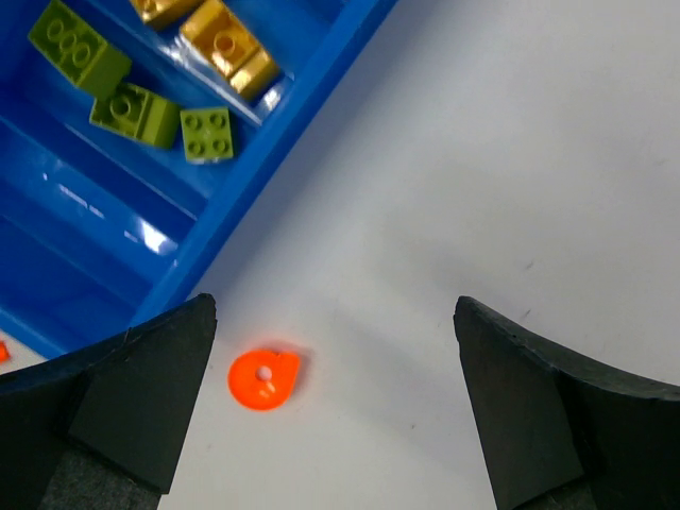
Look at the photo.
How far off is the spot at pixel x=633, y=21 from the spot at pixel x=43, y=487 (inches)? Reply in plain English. My estimate is 14.8 inches.
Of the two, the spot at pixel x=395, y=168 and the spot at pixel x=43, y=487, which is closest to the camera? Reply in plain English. I'd say the spot at pixel x=43, y=487.
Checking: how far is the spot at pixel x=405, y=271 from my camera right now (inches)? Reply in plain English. 12.1 inches.
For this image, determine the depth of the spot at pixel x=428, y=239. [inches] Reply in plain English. Roughly 11.9 inches from the viewpoint.
